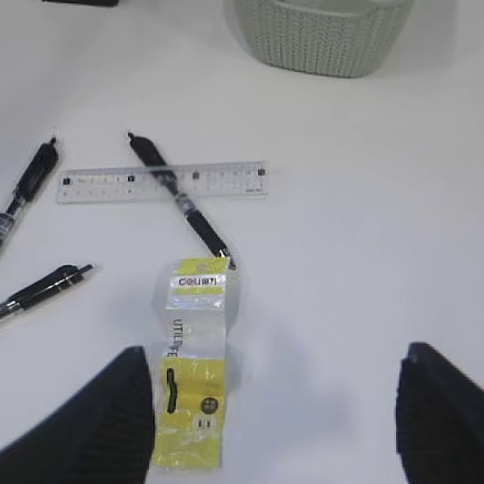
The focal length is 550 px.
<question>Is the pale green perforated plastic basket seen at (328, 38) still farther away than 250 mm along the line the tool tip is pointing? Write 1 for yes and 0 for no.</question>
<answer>1</answer>
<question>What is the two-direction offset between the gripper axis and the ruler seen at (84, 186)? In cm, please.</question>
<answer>13.9 cm left and 5.9 cm down</answer>
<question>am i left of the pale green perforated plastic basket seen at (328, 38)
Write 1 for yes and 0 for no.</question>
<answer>1</answer>
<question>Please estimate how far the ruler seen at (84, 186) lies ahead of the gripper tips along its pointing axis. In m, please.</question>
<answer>0.305 m</answer>
